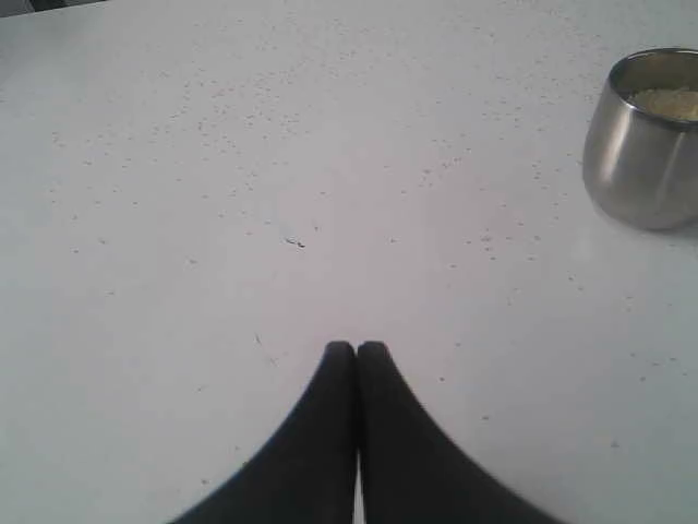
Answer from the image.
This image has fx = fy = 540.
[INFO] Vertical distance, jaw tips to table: 0.120 m
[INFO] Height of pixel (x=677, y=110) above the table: 0.055 m
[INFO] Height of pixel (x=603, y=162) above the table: 0.037 m
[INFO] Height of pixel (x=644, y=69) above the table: 0.065 m
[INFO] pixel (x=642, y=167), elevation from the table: 0.045 m
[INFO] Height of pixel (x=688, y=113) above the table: 0.055 m
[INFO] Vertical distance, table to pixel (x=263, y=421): 0.000 m
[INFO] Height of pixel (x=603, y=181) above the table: 0.025 m
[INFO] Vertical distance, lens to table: 0.227 m
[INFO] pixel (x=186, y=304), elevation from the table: 0.000 m
